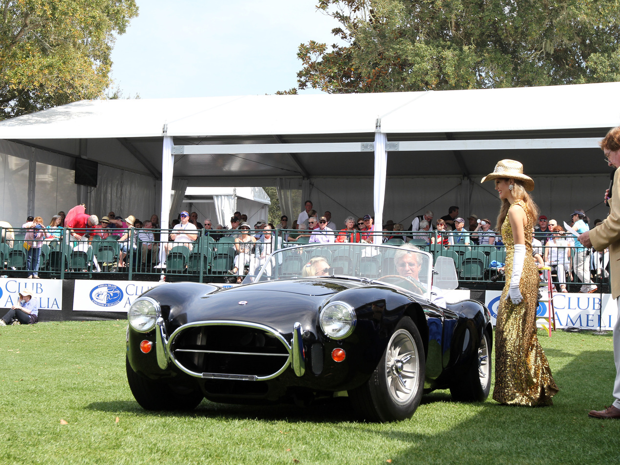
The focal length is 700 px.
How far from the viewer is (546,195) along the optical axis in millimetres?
21626

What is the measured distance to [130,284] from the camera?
13990 mm

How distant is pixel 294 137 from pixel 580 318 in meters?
9.56

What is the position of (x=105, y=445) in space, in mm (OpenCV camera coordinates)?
(-1044, 1086, 3529)

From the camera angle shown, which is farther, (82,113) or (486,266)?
(82,113)

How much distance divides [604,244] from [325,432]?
2212mm

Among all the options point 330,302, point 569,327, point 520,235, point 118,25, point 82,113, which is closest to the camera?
point 330,302

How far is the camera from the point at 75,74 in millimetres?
21079

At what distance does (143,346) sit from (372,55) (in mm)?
24838

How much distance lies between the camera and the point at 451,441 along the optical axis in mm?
3824

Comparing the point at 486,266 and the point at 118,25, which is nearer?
the point at 486,266

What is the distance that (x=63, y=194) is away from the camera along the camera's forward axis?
2156 centimetres

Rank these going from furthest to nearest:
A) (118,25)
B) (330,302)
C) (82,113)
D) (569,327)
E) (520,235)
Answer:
(118,25) > (82,113) > (569,327) > (520,235) > (330,302)

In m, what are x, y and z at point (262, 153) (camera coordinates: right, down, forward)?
(-1.36, -2.26, 19.89)

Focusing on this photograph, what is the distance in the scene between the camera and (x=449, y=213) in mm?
18363

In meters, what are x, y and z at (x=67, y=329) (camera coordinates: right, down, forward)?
(-4.29, 1.72, 12.19)

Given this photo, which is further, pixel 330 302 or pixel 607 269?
pixel 607 269

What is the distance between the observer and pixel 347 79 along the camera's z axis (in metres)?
30.2

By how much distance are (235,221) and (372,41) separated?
1316 centimetres

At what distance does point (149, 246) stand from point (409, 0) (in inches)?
708

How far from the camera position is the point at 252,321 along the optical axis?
415cm

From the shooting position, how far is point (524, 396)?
17.0 ft

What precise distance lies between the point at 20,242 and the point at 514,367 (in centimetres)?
1253
